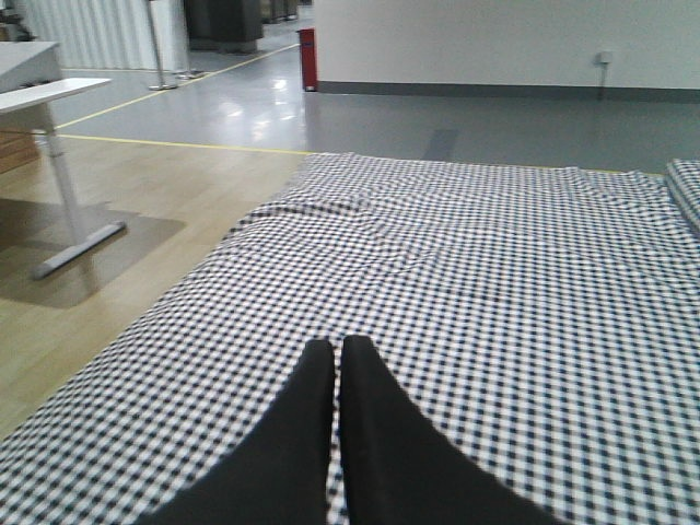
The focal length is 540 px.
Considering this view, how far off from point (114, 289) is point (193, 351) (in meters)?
1.25

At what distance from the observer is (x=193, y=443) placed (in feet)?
2.24

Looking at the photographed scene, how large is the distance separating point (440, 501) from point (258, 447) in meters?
0.03

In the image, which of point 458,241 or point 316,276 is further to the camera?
point 458,241

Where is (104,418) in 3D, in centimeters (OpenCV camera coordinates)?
(-31.1, 23.9, 72.8)

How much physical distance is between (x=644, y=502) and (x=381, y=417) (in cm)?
66.6

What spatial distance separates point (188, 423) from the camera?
0.71 m

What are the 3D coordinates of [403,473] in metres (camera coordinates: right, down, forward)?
(0.009, 0.033, 0.076)

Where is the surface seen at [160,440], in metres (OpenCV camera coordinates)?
(-0.225, 0.255, 0.691)

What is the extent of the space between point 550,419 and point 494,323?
0.20 meters

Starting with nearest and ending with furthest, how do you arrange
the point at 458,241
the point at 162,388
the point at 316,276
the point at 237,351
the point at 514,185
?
the point at 162,388, the point at 237,351, the point at 316,276, the point at 458,241, the point at 514,185

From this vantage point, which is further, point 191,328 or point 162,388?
point 191,328

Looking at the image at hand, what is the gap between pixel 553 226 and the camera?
1.20 m

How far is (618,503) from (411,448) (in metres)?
0.66

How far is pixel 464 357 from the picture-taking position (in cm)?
81.3

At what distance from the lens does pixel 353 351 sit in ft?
0.39

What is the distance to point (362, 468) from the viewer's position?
81 millimetres

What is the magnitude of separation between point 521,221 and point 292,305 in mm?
591

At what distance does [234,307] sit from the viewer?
3.048 feet

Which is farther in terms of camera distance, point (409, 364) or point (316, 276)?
point (316, 276)

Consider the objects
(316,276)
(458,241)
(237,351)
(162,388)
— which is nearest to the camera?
(162,388)

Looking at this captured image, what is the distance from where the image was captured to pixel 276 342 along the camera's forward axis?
84.2 cm

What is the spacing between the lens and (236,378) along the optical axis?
30.57 inches
